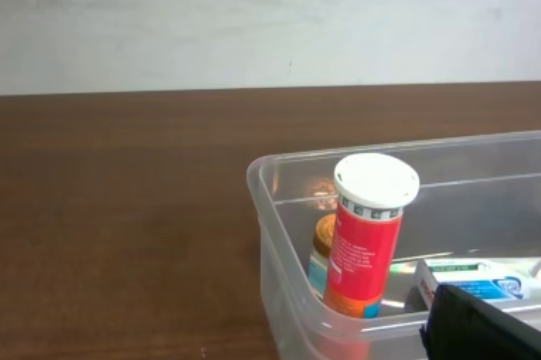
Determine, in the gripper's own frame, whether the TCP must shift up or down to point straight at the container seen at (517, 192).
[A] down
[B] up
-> [A] down
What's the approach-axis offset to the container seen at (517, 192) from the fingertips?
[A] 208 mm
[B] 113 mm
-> [A] 208 mm
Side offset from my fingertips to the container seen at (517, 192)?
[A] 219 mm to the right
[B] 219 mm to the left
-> [A] 219 mm to the right
